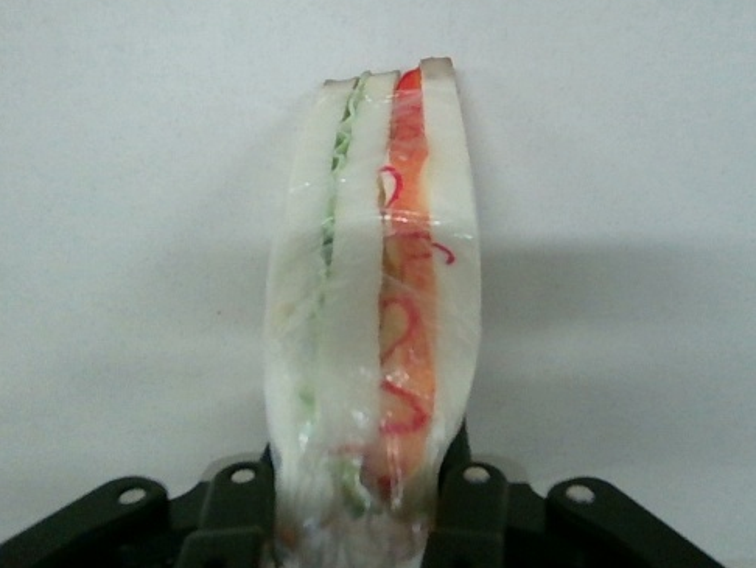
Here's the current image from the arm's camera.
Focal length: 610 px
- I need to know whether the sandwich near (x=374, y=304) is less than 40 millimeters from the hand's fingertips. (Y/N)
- N
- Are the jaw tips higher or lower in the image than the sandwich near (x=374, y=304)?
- lower
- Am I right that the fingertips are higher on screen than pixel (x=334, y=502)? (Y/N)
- Y
